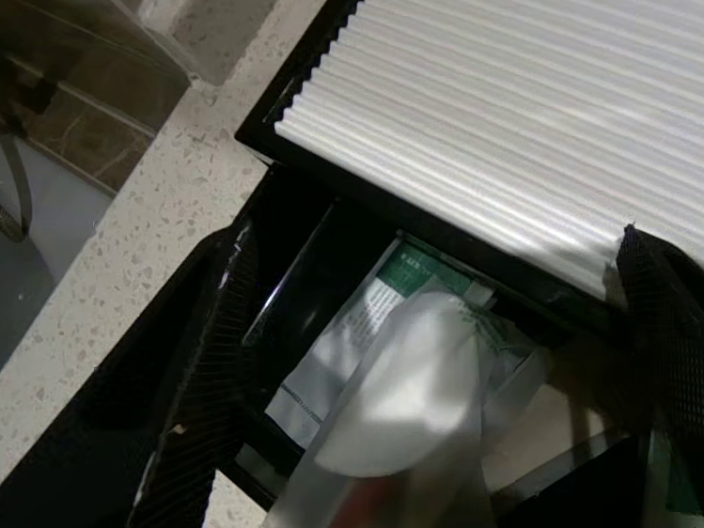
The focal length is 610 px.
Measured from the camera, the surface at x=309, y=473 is sixteen centimetres away.
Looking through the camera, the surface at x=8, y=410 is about twenty-seven centimetres away.
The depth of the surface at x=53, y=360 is twenty-seven centimetres.
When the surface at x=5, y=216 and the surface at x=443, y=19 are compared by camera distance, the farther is the surface at x=5, y=216.
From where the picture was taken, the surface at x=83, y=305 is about twenty-seven centimetres away.
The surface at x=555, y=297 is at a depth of fourteen centimetres.
